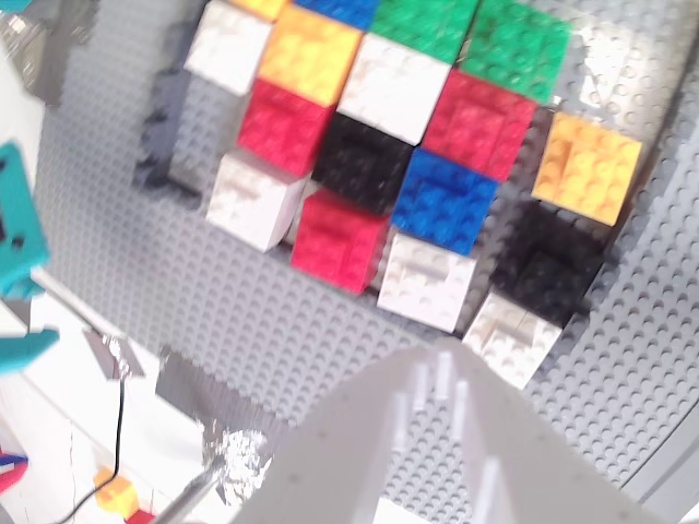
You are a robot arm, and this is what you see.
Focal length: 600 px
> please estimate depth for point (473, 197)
Looking through the camera, point (473, 197) is about 20.0 cm away.
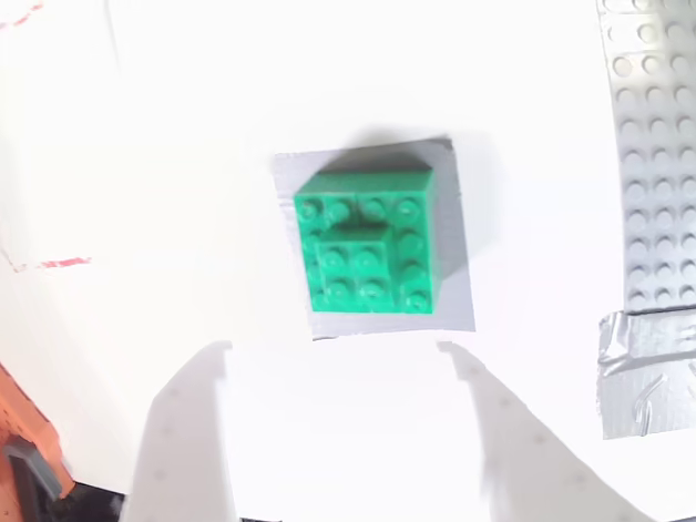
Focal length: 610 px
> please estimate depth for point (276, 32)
Looking through the camera, point (276, 32) is about 15.2 cm away.
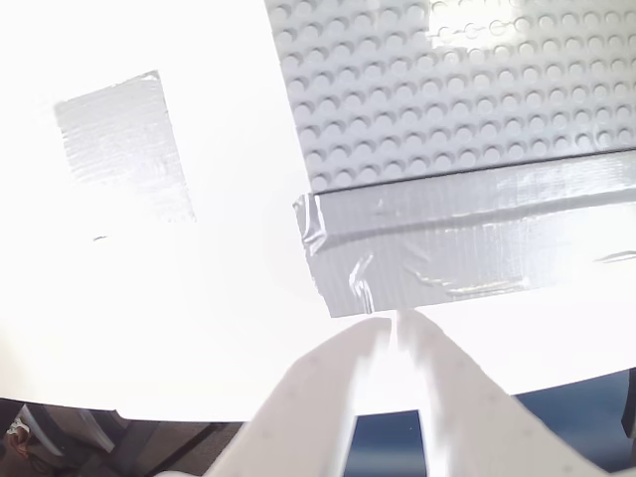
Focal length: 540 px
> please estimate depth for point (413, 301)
Looking through the camera, point (413, 301) is about 19.5 cm away.
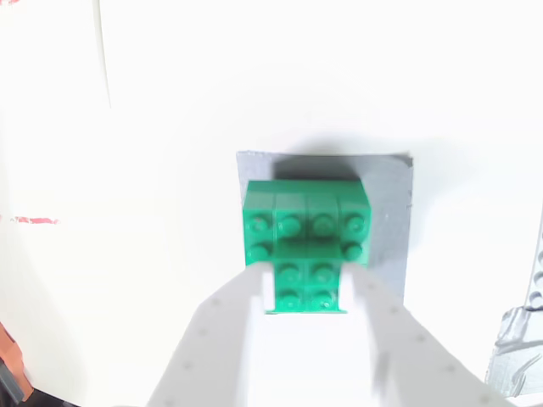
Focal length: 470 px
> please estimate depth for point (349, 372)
Looking through the camera, point (349, 372) is about 16.4 cm away.
